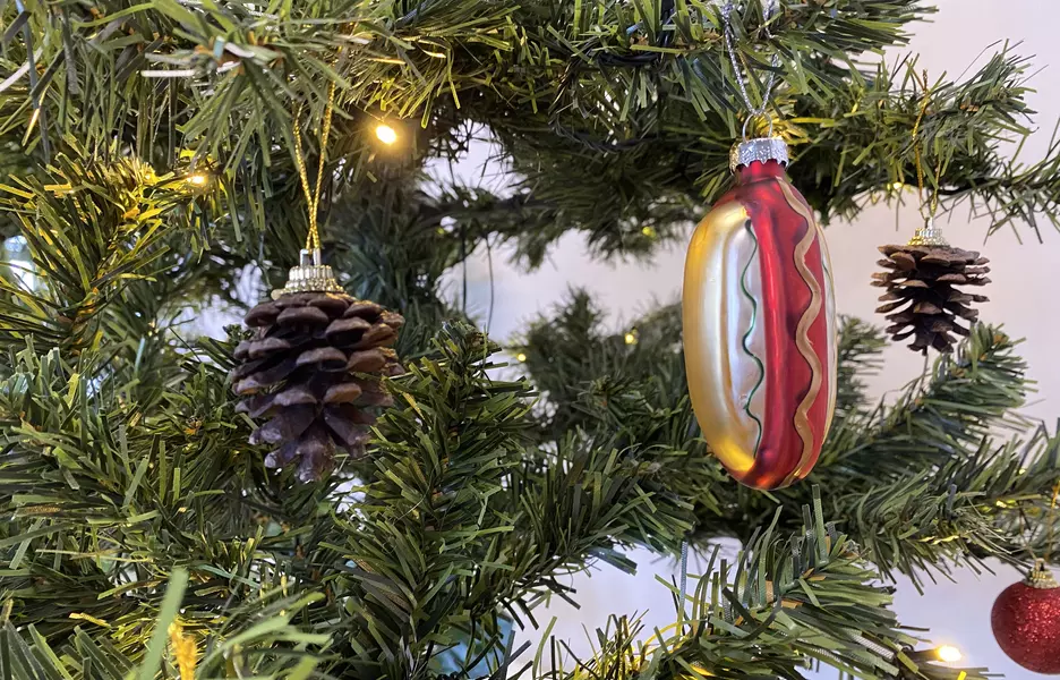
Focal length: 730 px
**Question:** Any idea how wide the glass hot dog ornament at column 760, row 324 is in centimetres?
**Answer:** Approximately 4.5 centimeters.

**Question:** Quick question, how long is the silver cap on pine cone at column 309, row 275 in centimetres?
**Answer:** Approximately 1.8 centimeters.

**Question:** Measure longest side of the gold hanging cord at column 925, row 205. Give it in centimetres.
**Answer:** Approximately 7.3 centimeters.

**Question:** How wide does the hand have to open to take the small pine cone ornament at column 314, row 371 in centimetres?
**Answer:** Approximately 4.3 centimeters.

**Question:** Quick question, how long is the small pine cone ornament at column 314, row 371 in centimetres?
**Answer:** Approximately 6.1 centimeters.

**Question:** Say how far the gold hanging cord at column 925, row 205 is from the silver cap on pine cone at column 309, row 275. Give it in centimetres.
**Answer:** Approximately 26.4 centimeters.

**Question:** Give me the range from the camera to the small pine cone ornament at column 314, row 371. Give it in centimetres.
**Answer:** Approximately 19.7 centimeters.

